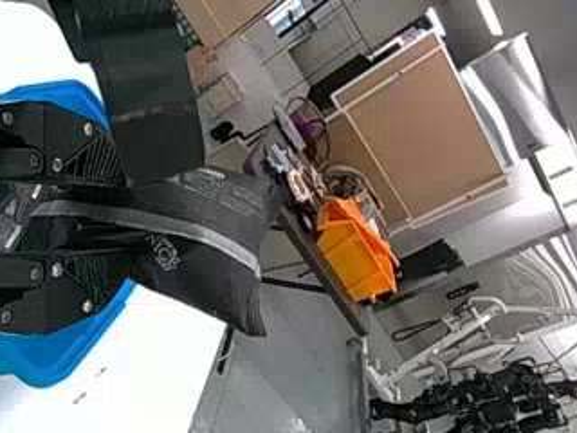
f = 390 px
the dark table @ (329, 278) vs the point at (502, 405) nearer camera ... The dark table @ (329, 278).
camera-nearest of the point at (302, 347) and the point at (397, 345) ... The point at (302, 347).
the point at (73, 414) camera depth ... 36 cm.
the point at (35, 367) depth from viewpoint ... 28 cm.
farther item, the point at (383, 154) vs the point at (350, 257) ... The point at (383, 154).
line length the point at (350, 257) to the point at (35, 367) ... 116 cm.
point-to-point distance the point at (73, 414)–the dark table @ (329, 278) ... 104 cm.
